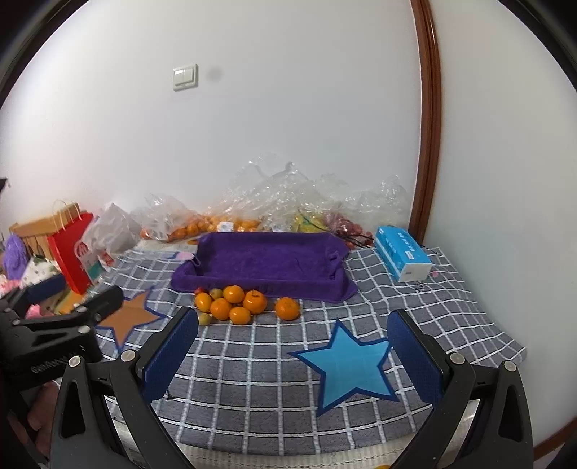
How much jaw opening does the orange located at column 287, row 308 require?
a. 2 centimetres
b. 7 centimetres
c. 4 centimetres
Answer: c.
